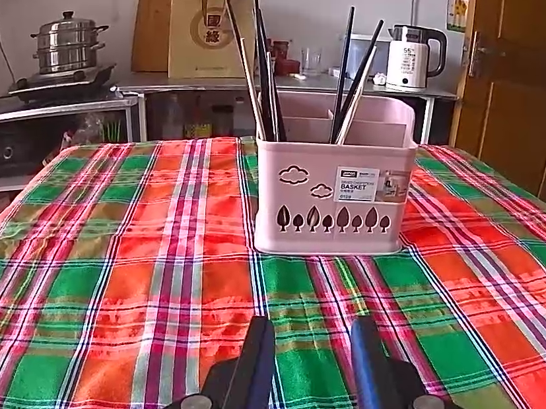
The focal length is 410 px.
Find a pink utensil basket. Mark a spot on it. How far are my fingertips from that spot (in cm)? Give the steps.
Where the fingertips would meet: pixel (315, 328), depth ≈ 13.1 cm
Pink utensil basket: pixel (326, 200), depth ≈ 37.1 cm
Ahead = object depth - fingertip depth = 37.1 - 13.1 = 24.0 cm
Right of the fingertips ≈ 1.0 cm
Down from the fingertips ≈ -5.6 cm
Straight-line distance = √(ahead² + right² + down²) = √(24.0² + 1.0² + (-5.6)²) = 24.7 cm
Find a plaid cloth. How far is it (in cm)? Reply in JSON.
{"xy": [95, 304], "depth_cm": 28.7}
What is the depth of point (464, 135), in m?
1.497
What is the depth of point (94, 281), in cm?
31.3
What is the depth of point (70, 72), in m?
1.122
